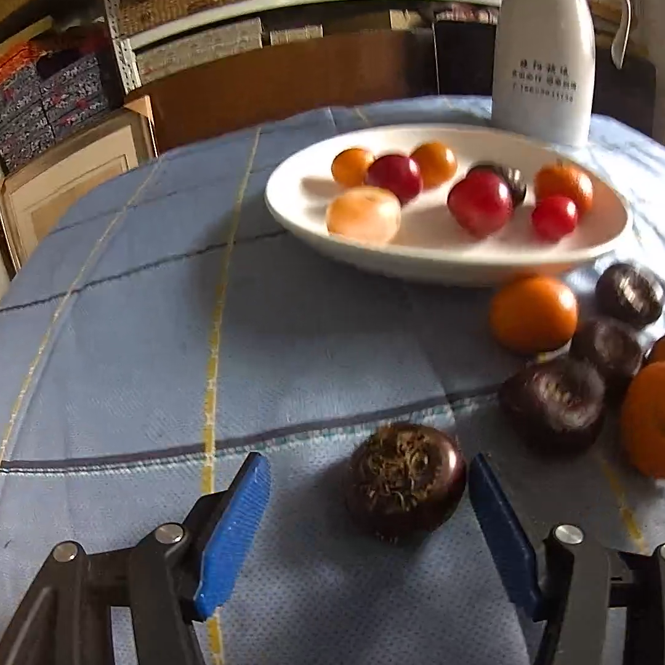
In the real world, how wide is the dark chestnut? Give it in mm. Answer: 37 mm
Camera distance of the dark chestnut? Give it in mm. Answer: 109 mm
